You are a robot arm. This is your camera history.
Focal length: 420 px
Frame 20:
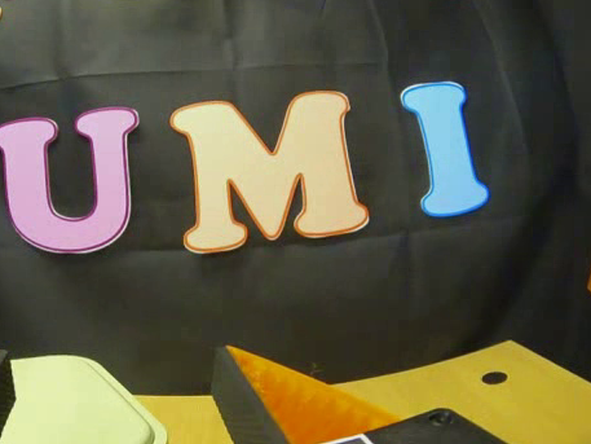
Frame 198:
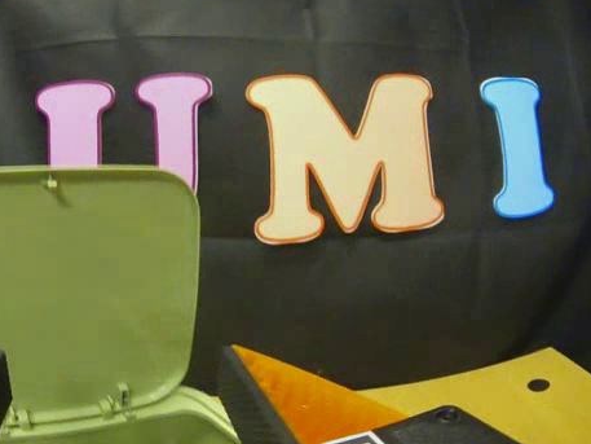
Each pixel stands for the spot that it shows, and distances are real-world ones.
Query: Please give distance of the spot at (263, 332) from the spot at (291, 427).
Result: 60.1cm
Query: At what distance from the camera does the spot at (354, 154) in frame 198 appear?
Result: 66.8cm
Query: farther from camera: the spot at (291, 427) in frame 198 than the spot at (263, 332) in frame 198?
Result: no
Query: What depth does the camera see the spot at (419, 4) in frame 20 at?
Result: 76.9cm
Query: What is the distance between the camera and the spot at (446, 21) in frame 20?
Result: 76.8cm
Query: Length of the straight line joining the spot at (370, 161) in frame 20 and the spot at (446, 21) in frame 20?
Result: 40.7cm
